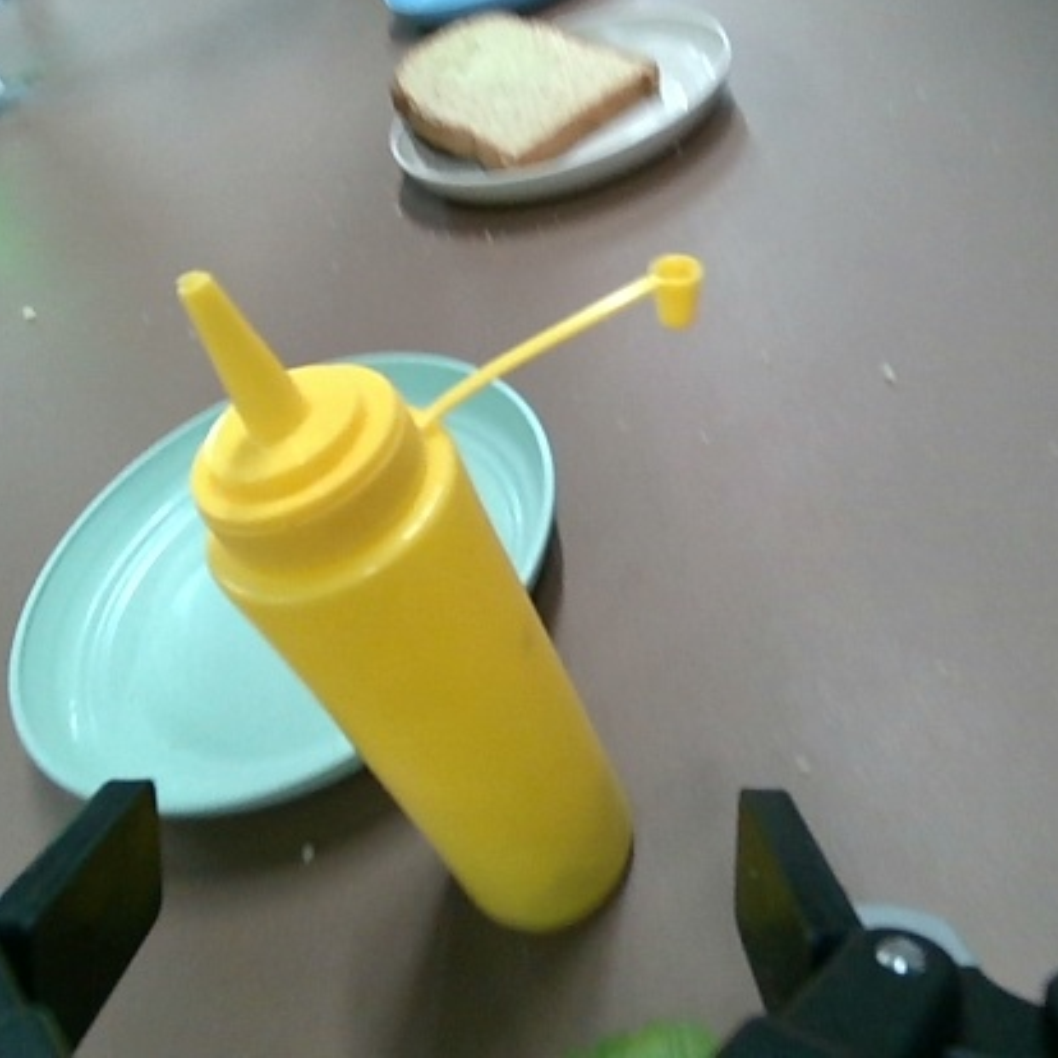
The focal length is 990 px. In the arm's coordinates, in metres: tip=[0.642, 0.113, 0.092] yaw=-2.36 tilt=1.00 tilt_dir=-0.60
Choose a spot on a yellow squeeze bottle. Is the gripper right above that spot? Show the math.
Yellow squeeze bottle: pixel (415, 650)
Spot straight below the gripper: (599, 1013)
Error right in the picture ≈ -0.002 m
Error up in the picture ≈ 0.020 m
Picture right, in the arm's axes = (cos(yaw), sin(yaw)) = (cos(-2.36), sin(-2.36)) = (-0.710, -0.704)
Picture up, in the arm's axes = (-sin(yaw), cos(yaw)) = (0.704, -0.710)
Move = error right · picture right + error up · picture up = -0.002 · (-0.710, -0.704) + 0.020 · (0.704, -0.710) = (0.015, -0.013) m
Goal = tip + move = (0.642, 0.113) + (0.015, -0.013) = (0.657, 0.100) m
Length of the move = √(0.015² + (-0.013)²) = 0.01985 m
Lined up (within 0.02 m)? 0.01985 < 0.02, so yes
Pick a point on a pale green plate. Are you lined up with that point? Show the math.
Pale green plate: pixel (136, 650)
Spot straight below the gripper: (599, 1013)
Error right in the picture ≈ -0.155 m
Error up in the picture ≈ 0.132 m
Picture right, in the arm's axes = (cos(yaw), sin(yaw)) = (cos(-2.36), sin(-2.36)) = (-0.710, -0.704)
Picture up, in the arm's axes = (-sin(yaw), cos(yaw)) = (0.704, -0.710)
Move = error right · picture right + error up · picture up = -0.155 · (-0.710, -0.704) + 0.132 · (0.704, -0.710) = (0.203, 0.015) m
Goal = tip + move = (0.642, 0.113) + (0.203, 0.015) = (0.845, 0.128) m
Length of the move = √(0.203² + 0.015²) = 0.204 m
Lined up (within 0.02 m)? 0.204 ≥ 0.02, so no
